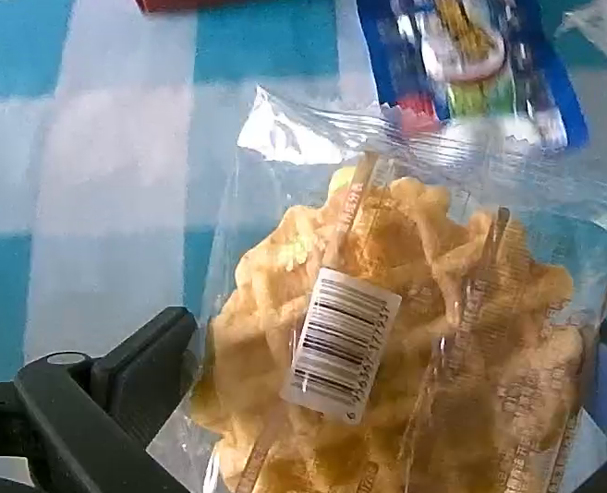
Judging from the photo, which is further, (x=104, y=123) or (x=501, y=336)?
(x=104, y=123)

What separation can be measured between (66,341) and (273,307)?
0.369ft

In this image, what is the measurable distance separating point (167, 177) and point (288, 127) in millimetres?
94

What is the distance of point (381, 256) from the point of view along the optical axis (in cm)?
13.2

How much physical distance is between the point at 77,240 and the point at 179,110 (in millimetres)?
60

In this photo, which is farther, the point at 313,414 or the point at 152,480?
the point at 313,414

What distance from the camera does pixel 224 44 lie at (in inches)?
10.00

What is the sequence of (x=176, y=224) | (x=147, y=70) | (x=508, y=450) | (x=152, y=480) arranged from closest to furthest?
(x=152, y=480) → (x=508, y=450) → (x=176, y=224) → (x=147, y=70)

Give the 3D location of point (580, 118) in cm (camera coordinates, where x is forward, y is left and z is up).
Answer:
(21.8, -9.3, 4.2)

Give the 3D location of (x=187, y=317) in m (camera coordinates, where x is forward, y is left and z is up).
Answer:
(0.139, 0.024, -0.015)

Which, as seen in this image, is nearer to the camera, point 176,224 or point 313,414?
point 313,414

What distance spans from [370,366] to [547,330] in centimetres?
3.5

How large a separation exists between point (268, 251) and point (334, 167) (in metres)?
0.023

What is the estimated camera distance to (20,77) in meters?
0.255

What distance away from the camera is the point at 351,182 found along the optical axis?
0.137 meters

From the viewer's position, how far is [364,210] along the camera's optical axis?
5.29 inches

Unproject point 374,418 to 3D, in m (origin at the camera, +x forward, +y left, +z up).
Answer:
(0.125, -0.013, -0.032)

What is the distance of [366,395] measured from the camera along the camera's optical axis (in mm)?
126

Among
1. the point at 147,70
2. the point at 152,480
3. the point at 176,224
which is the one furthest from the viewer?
the point at 147,70

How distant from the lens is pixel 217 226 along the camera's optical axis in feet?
0.740

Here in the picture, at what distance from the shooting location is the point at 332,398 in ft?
0.413

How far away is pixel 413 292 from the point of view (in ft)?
0.424

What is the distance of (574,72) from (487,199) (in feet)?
0.448
